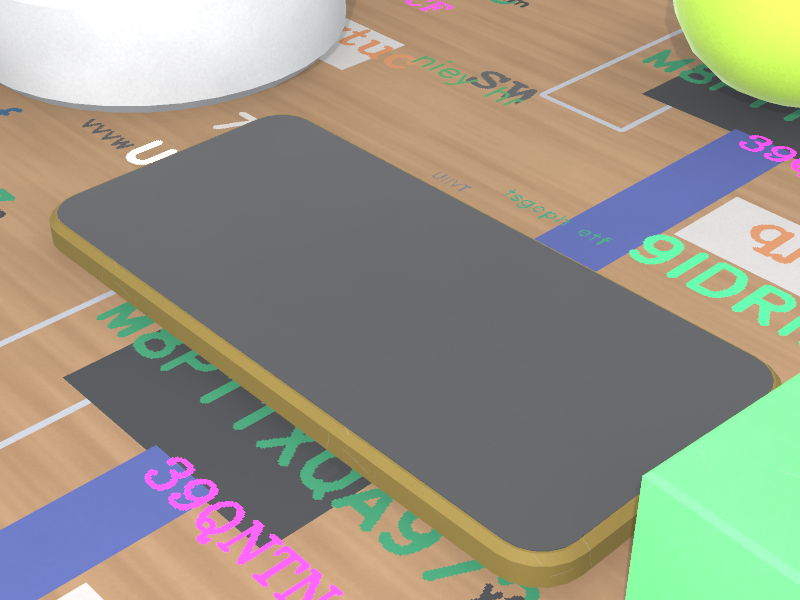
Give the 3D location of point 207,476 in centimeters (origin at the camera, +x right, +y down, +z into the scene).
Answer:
(-3.6, 3.3, 24.9)

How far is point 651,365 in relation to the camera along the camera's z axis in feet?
0.86

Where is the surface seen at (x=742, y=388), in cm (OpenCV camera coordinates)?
(6.5, 1.7, 25.6)

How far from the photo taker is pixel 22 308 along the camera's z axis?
0.29 metres

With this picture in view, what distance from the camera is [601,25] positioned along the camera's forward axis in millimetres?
412

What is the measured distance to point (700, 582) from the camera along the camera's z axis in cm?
18.8

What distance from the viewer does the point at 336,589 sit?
226 millimetres

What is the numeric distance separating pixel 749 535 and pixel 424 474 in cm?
7.2

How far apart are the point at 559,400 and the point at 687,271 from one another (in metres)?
0.07

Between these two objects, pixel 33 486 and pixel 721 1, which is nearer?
pixel 33 486

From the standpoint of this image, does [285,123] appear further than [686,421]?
Yes

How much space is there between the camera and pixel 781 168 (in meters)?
0.34

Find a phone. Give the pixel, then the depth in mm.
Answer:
(415,337), 270 mm

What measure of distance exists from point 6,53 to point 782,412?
245 mm

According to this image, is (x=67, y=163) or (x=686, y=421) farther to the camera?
(x=67, y=163)

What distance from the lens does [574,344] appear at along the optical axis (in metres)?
0.27

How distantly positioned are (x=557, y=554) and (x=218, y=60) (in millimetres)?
188

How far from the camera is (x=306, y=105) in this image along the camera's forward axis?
36.9 cm
